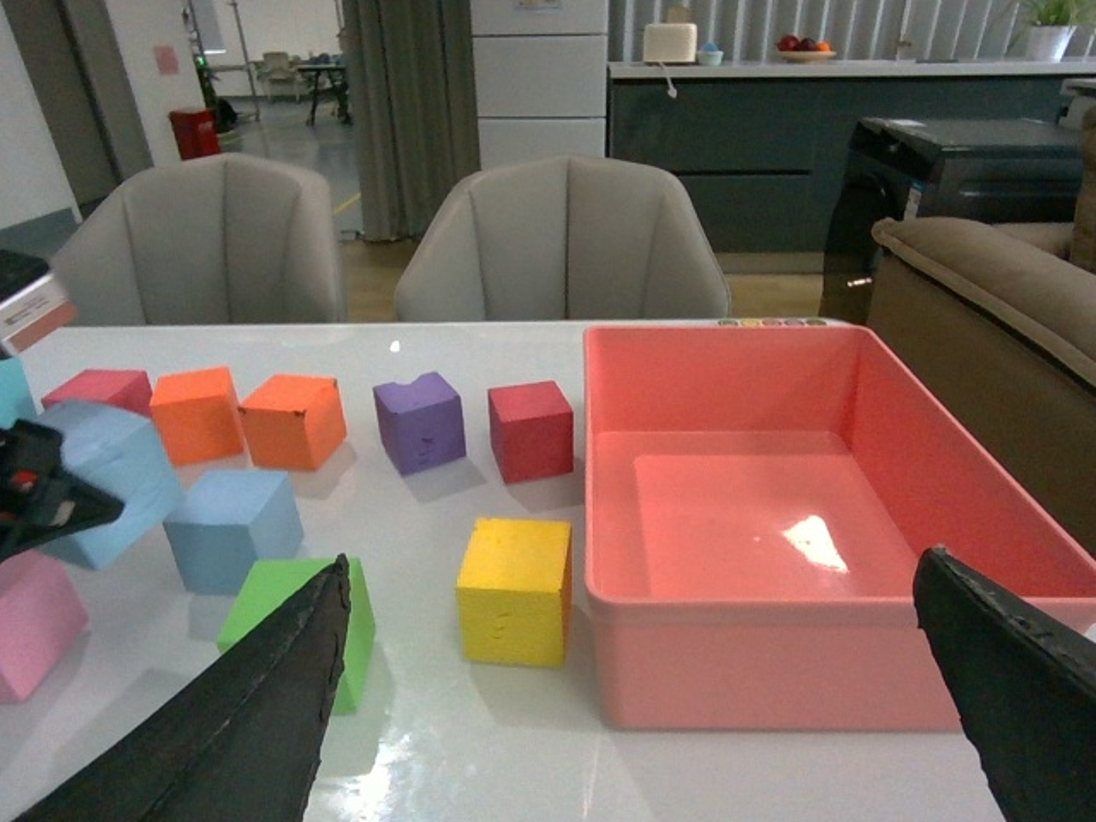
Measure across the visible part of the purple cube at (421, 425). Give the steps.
True size ≈ 7.3 cm
Edge pixels: (411, 384), (433, 467)
Size in pixels = √((433 - 411)² + (467 - 384)²) = 86 px
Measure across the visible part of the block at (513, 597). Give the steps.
True size ≈ 8.4 cm
Edge pixels: (511, 662), (516, 520)
Size in pixels = √((516 - 511)² + (662 - 520)²) = 142 px
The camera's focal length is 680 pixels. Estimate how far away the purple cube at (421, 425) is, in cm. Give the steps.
Depth = focal length × true size / size in pixels = 680 × 7.3 / 86 = 57.7 cm
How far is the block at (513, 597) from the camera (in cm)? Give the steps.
Depth = focal length × true size / size in pixels = 680 × 8.4 / 142 = 40.2 cm
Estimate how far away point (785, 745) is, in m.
0.360
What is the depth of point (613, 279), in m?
1.056
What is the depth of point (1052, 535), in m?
0.346
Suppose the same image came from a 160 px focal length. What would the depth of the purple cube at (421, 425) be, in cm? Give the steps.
Depth = focal length × true size / size in pixels = 160 × 7.3 / 86 = 13.6 cm
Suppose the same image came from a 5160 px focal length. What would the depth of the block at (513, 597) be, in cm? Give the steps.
Depth = focal length × true size / size in pixels = 5160 × 8.4 / 142 = 305.2 cm
